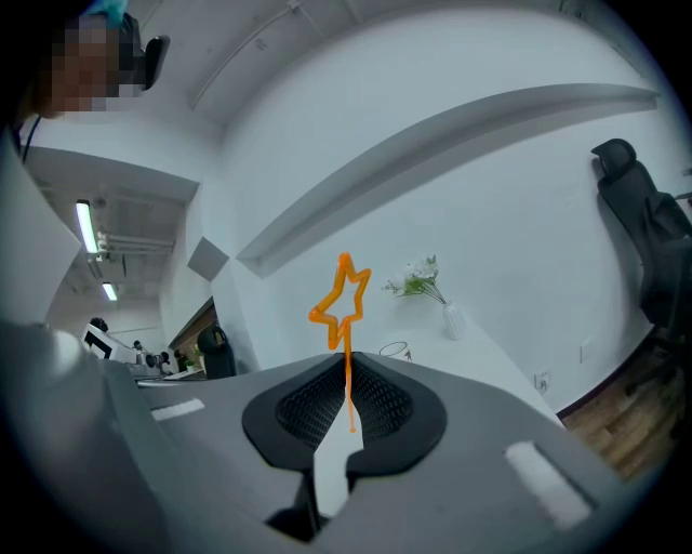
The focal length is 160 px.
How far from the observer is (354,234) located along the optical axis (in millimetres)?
706

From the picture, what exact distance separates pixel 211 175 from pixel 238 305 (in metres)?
1.026

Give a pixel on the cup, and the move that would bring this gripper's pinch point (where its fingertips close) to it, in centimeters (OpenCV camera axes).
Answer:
[395,352], offset (12.6, 14.1, 27.0)

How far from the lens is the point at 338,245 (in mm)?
739

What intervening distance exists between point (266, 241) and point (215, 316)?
1212 millimetres

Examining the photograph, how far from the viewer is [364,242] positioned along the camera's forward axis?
68.5 centimetres

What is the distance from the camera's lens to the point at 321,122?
0.594 m

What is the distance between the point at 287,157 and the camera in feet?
2.221

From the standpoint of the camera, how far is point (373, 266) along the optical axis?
2.202 ft

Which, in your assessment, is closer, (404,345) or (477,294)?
(404,345)

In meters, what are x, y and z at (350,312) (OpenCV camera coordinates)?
(0.015, 0.168, 0.717)

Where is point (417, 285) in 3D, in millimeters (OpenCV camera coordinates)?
(225, 34, 497)

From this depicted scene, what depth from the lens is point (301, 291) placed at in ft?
2.751

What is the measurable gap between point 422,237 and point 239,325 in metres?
1.013

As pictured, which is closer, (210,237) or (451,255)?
(451,255)

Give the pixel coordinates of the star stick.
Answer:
(342, 299)

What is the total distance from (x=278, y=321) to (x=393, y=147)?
1.052 m

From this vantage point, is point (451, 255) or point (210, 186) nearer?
point (451, 255)

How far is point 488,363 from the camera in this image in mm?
276
